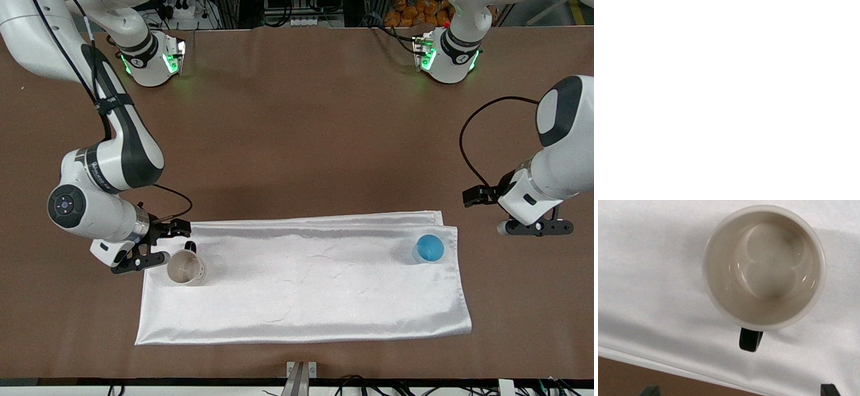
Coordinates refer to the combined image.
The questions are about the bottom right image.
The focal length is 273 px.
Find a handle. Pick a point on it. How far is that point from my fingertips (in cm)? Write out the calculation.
Where the fingertips would meet: at (741, 388), depth ~ 16.4 cm
Handle: at (751, 339), depth ~ 24.7 cm
Forward = object depth - fingertip depth = 24.7 - 16.4 = 8.3 cm
Right of the fingertips ~ 0.4 cm
Down from the fingertips ~ -1.5 cm
Distance = sqrt(forward**2 + right**2 + down**2) = sqrt(8.3**2 + 0.4**2 + (-1.5)**2) = 8.4 cm
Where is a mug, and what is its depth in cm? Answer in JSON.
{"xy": [764, 267], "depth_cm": 28.9}
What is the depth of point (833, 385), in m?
0.14
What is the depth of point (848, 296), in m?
0.28
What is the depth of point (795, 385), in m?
0.29
